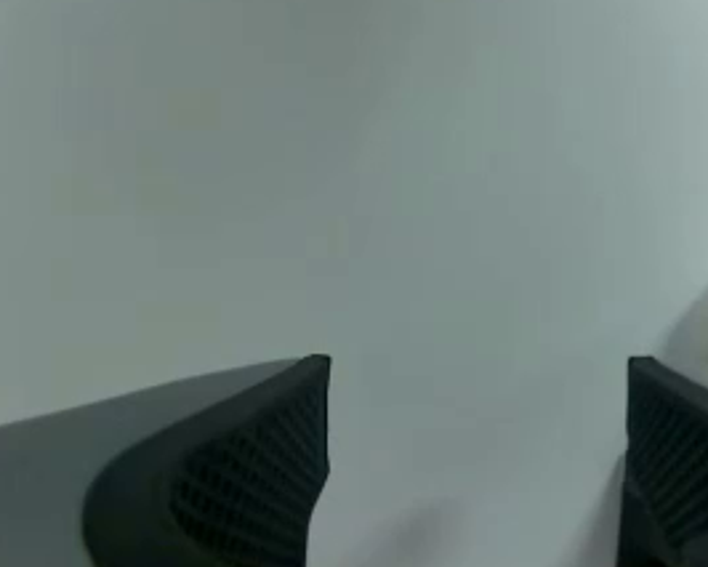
Tell me the distance from the viewpoint to pixel (x=485, y=326). (Unit: cm) Leave out the unit. 15
What depth would a depth sensor at the camera report for pixel (x=262, y=30) (cm)? Leave out the unit. 14
what is distance of pixel (x=491, y=323) to the camera
(Unit: cm) Leave out the unit. 15
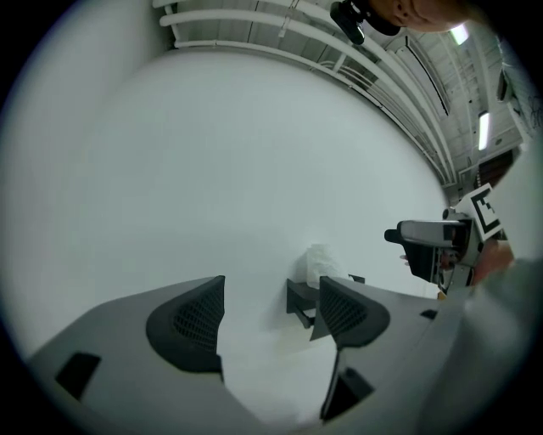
Tell me the distance from the viewpoint to pixel (x=290, y=142). (Unit: cm) Leave out the unit. 40
What depth would a depth sensor at the camera report for pixel (x=187, y=203) (cm)? Leave out the unit. 27
what is distance of pixel (x=227, y=223) to the camera
(Unit: cm) Leave out the unit. 29
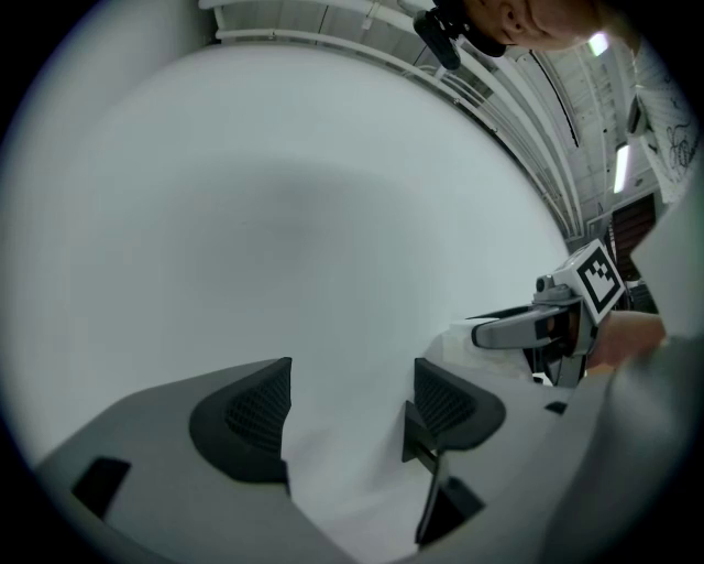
Tell me the distance from the viewpoint to pixel (x=252, y=268). (Unit: cm) Leave out the unit. 14
What depth would a depth sensor at the camera report for pixel (x=405, y=305) (cm)? Leave out the unit. 18
what is distance of pixel (x=372, y=410) to the camera
(Unit: cm) Leave out the unit. 14
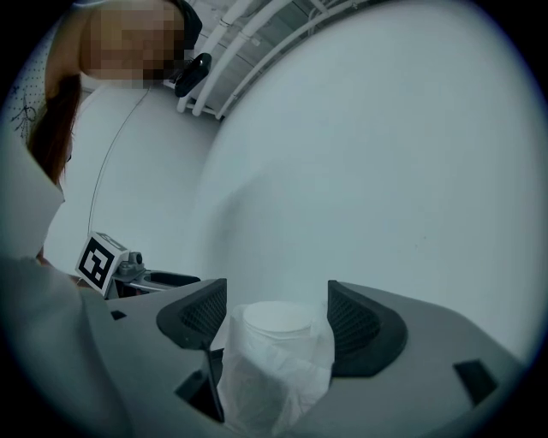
Tell me the distance from the viewpoint to pixel (x=259, y=119). (Unit: cm) Leave out the unit. 36
What depth would a depth sensor at the camera report for pixel (x=317, y=296) (cm)? Leave out the unit. 12
what is distance of pixel (x=175, y=146) to the camera
(Unit: cm) Leave out the unit. 92
